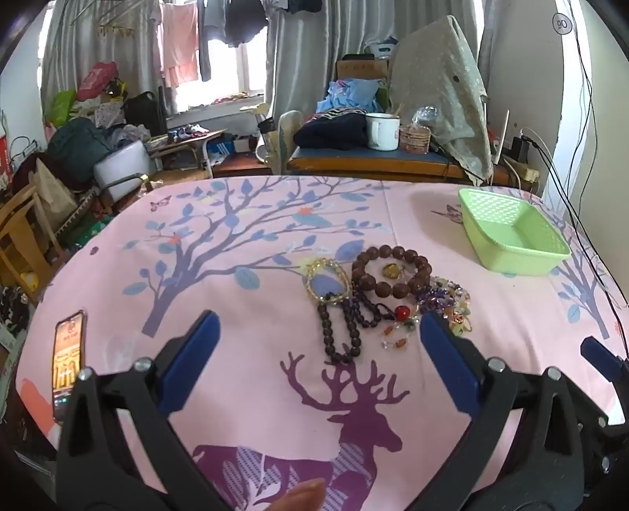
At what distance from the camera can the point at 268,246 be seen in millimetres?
321

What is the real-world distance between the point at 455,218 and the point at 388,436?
0.354 m

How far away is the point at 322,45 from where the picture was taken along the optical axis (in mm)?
1134

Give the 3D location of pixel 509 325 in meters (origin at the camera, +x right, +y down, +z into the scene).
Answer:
(0.208, 0.084, 0.195)

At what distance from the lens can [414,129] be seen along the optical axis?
508mm

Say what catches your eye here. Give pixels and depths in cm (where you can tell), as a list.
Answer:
- empty green plastic basket (511, 236): 31.5 cm
- white mug (383, 132): 50.8 cm
- yellow crystal bracelet (328, 280)
- large brown bead bracelet (387, 271)
- phone (69, 362)

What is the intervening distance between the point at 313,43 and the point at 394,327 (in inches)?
66.52

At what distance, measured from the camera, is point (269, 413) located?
0.507 feet

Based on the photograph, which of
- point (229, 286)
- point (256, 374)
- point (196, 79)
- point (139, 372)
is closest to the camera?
point (139, 372)

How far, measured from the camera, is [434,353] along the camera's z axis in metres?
0.089

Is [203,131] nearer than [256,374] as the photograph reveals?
No

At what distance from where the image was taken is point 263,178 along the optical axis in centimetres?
50.7

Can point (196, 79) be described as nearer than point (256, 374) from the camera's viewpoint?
No

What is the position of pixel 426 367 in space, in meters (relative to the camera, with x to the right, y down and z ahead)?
(0.094, 0.104, 0.178)

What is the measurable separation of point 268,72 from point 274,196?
4.696 ft

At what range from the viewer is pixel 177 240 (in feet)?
1.121

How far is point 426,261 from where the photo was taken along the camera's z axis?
0.853ft

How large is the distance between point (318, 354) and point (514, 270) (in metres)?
0.271
